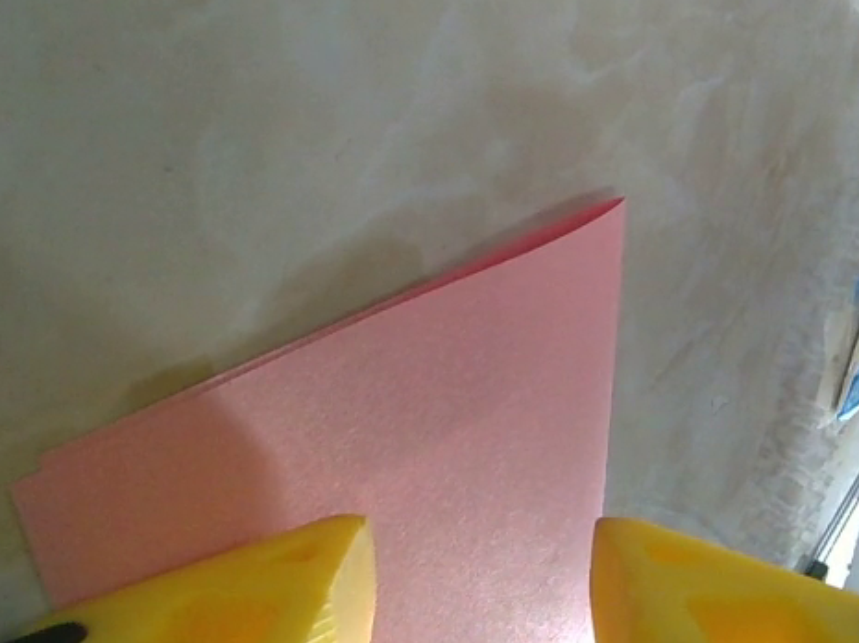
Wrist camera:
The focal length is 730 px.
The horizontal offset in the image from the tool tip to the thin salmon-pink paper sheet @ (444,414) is 5mm to the left.
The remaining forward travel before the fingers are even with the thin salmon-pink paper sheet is 17mm.
